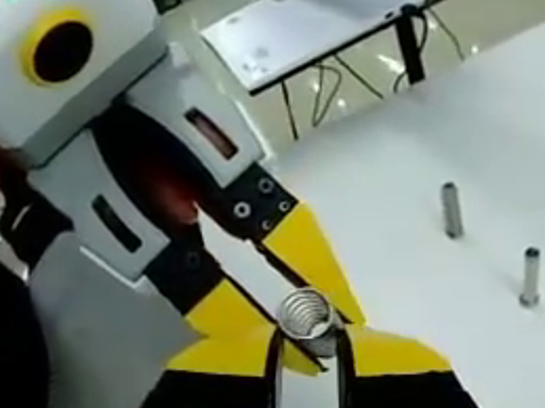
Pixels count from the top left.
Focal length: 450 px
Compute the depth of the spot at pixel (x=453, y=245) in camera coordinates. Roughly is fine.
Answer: 38 centimeters.
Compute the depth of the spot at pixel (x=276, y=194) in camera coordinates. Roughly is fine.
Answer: 16 centimeters.
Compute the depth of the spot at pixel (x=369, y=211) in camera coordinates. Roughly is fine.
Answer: 46 centimeters.
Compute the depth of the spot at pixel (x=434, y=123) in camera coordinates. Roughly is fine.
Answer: 54 centimeters.
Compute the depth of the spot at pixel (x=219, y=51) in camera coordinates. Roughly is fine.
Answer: 62 centimeters.
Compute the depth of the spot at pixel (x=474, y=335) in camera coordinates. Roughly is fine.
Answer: 30 centimeters.
